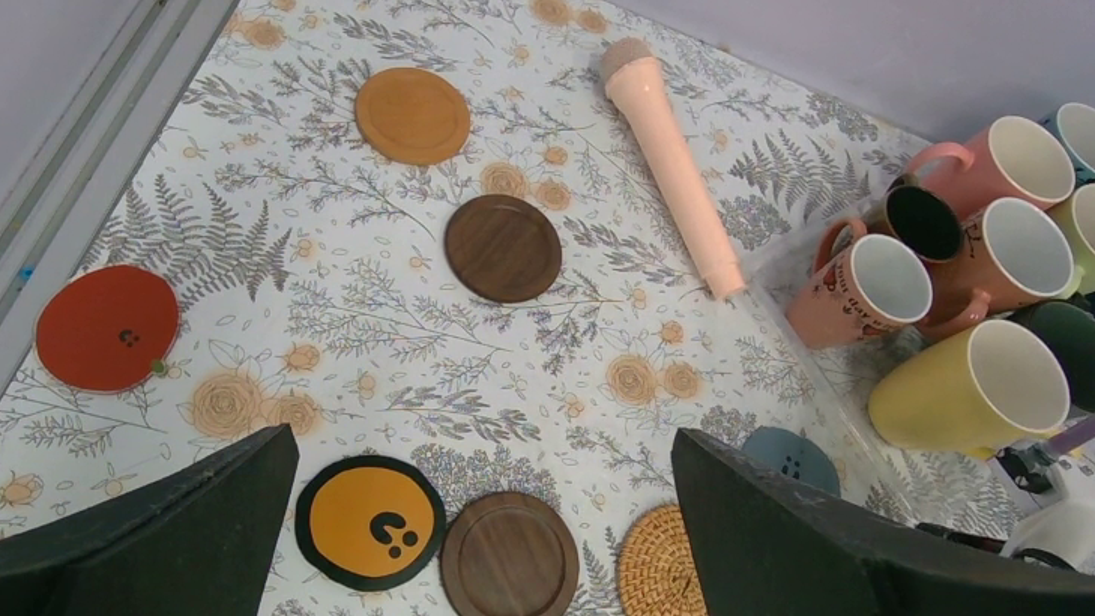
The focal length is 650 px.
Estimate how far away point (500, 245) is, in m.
0.482
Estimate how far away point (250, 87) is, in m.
0.484
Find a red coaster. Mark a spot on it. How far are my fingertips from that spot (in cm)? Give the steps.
Where the fingertips would meet: pixel (481, 443), depth ≈ 14.9 cm
Red coaster: pixel (107, 328), depth ≈ 39.9 cm
Forward = object depth − fingertip depth = 39.9 − 14.9 = 25.0 cm
Right of the fingertips ≈ -23.7 cm
Down from the fingertips ≈ -4.0 cm
Distance = √(forward² + right² + down²) = √(25.0² + (-23.7)² + (-4.0)²) = 34.7 cm
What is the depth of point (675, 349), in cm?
49.5
